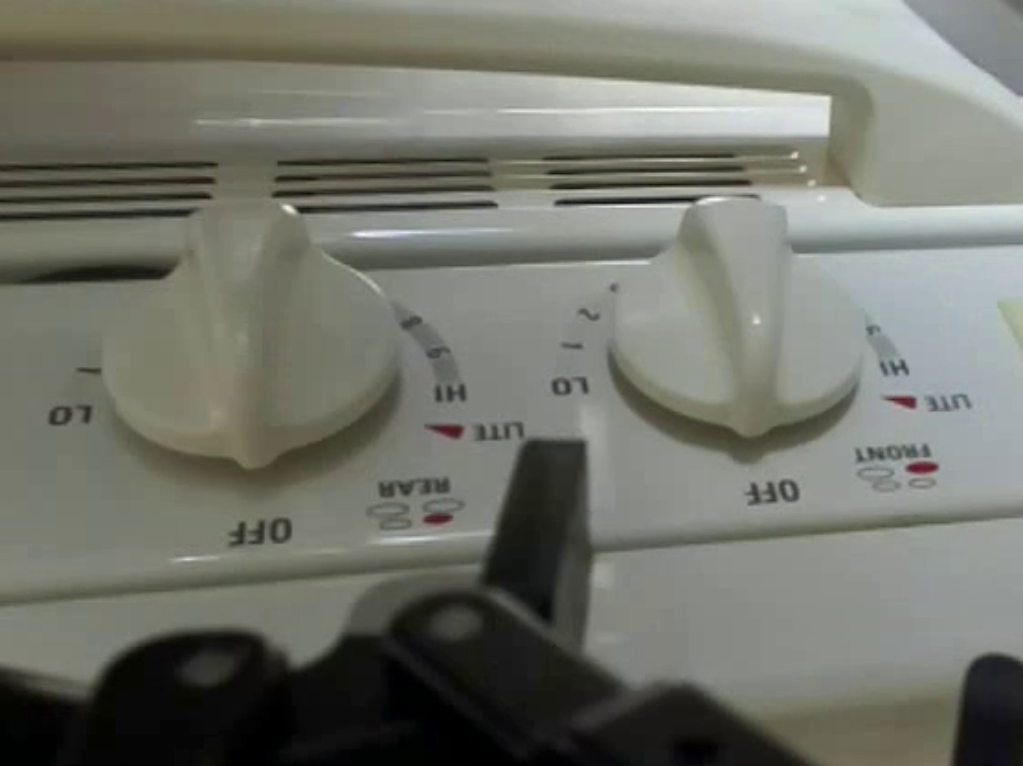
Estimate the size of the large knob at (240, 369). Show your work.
True size ≈ 4.4 cm
Opposite edges: (182, 450), (324, 256)
Size in pixels = √((324 - 182)² + (450 - 256)²) = 240 px
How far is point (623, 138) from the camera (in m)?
0.341
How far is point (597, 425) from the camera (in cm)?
25.2
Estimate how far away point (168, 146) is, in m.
0.322
